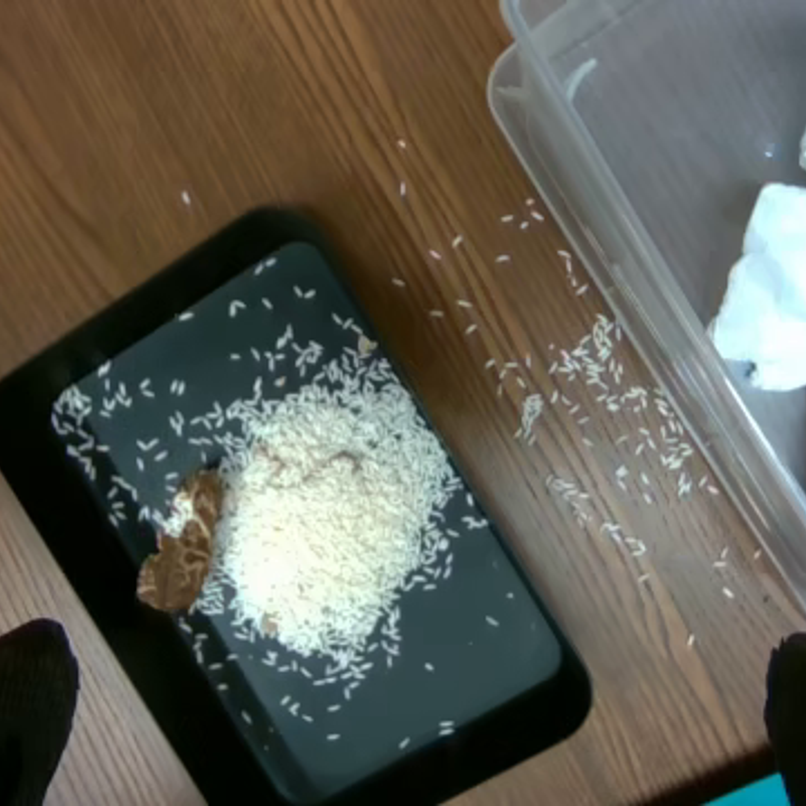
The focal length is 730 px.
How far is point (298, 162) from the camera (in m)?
0.35
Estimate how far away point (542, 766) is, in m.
0.36
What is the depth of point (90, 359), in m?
0.36
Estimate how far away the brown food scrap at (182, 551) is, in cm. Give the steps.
True span ~ 6.9 cm
Edges: (157, 608), (218, 476)
Apparent span = sqrt((218 - 157)**2 + (608 - 476)**2) = 145 px
Distance from the camera = focal length * true span / apparent span = 730 * 6.9 / 145 = 34.7 cm
